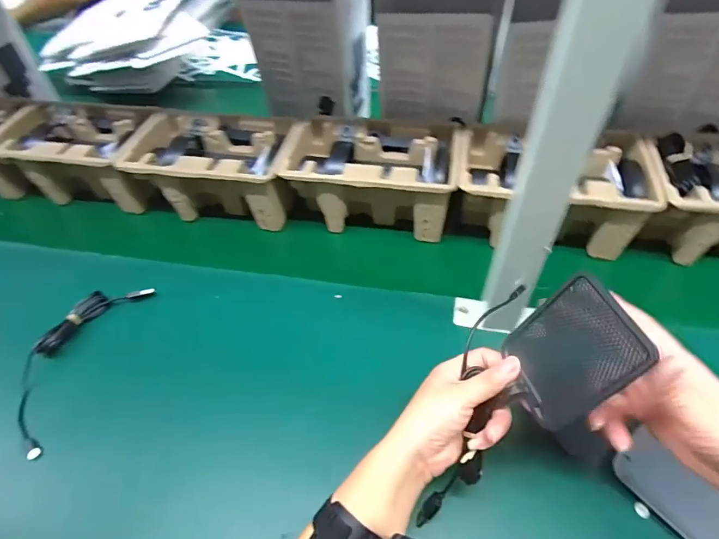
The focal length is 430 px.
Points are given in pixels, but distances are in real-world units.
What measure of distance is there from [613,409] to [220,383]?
18.78 inches

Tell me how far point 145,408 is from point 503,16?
73.3 centimetres

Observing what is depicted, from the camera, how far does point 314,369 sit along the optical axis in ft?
2.264

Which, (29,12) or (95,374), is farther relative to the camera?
(29,12)

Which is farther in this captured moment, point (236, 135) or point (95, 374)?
point (236, 135)

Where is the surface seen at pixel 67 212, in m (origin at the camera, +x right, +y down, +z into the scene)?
(-0.479, -0.093, 0.703)

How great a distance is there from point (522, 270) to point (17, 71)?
0.890 m

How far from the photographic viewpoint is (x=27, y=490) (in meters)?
0.430

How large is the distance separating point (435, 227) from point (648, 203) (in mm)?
241

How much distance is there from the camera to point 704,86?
533 mm

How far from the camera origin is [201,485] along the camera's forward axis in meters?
0.584

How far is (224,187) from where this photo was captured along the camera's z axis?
614mm

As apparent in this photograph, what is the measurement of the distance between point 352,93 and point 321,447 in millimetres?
569

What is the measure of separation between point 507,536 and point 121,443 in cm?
44.5

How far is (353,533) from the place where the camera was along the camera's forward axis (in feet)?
0.994

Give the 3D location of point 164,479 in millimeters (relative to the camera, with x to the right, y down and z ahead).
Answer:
(-252, 271, 553)

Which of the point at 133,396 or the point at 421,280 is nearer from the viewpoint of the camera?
the point at 133,396

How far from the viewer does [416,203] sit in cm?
55.1

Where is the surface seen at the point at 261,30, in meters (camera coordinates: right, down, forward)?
(-0.141, -0.346, 0.620)

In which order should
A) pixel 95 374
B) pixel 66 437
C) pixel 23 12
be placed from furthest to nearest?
pixel 23 12, pixel 95 374, pixel 66 437

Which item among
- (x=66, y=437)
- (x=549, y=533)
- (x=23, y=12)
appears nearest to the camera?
(x=549, y=533)

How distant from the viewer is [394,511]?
0.315 metres

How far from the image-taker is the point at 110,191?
0.625 m
